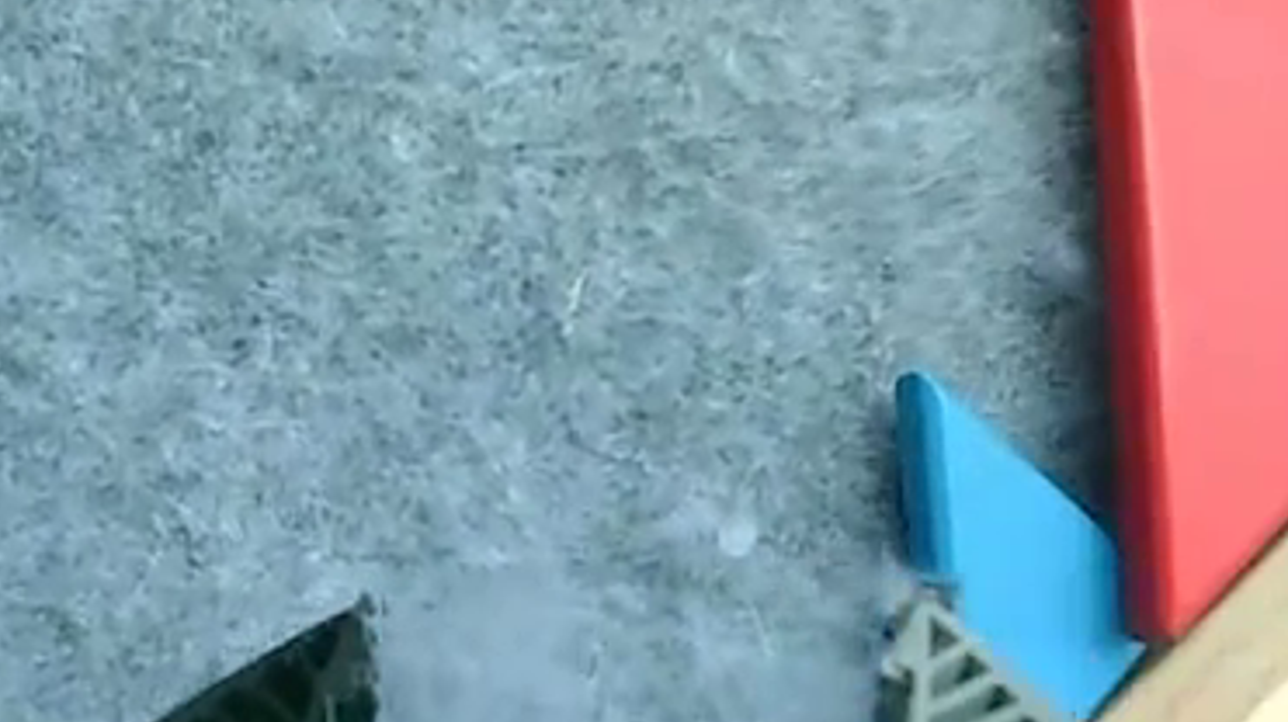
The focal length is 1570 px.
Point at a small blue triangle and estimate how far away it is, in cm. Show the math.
Location: (1015, 564)
Edges: (894, 435), (1127, 669)
Span in pixels = sqrt((1127 - 894)^2 + (669 - 435)^2) = 330 px
True span ≈ 3.1 cm
Distance from the camera = focal length * true span / span in pixels = 1570 * 3.1 / 330 = 14.7 cm
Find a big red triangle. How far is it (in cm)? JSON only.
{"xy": [1282, 199], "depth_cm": 15.4}
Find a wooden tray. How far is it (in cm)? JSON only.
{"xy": [1255, 643], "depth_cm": 15.1}
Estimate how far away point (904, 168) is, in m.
0.165
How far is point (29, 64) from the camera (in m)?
0.172
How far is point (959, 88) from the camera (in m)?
0.165
